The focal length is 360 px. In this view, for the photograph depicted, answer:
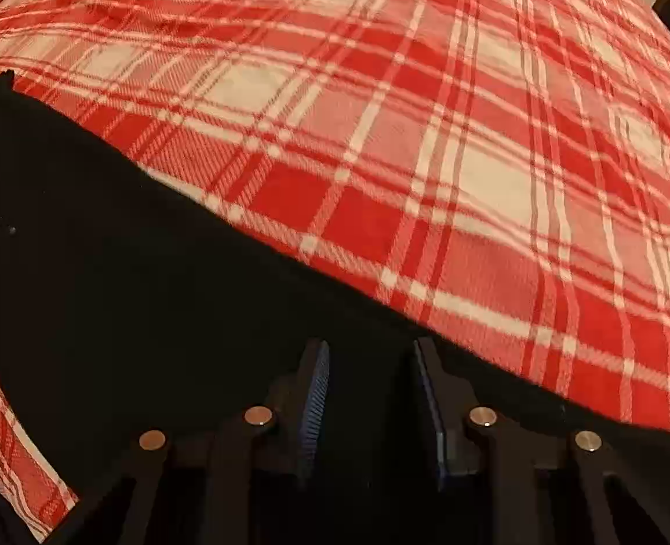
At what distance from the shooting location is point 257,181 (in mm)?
174

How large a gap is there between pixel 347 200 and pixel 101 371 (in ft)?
0.45

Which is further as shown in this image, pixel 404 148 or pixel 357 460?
pixel 404 148

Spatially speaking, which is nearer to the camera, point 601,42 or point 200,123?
point 200,123

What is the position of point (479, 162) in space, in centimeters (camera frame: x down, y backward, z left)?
(-6.3, -18.7, -8.3)

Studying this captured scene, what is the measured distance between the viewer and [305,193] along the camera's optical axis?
171mm

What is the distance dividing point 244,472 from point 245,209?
0.13 m

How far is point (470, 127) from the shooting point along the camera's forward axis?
20.1cm

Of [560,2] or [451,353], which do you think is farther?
[560,2]

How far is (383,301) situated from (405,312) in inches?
0.42

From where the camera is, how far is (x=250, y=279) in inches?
5.68

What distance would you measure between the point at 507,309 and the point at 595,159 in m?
0.16

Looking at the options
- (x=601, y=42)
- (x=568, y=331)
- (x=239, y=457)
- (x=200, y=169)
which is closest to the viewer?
(x=239, y=457)

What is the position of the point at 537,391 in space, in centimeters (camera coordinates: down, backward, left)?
(5.0, -12.2, -8.1)

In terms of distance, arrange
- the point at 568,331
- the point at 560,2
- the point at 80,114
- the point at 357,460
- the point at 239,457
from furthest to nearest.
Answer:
the point at 560,2
the point at 80,114
the point at 568,331
the point at 357,460
the point at 239,457

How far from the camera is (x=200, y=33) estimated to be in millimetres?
241

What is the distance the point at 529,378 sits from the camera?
0.417 feet

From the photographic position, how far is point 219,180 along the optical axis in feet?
0.57

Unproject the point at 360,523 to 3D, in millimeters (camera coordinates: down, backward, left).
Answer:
(89, -103, -7)

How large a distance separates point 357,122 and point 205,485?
0.19 m

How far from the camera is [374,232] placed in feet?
0.54

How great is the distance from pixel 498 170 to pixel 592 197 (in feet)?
0.24

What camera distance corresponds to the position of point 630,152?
21.3cm
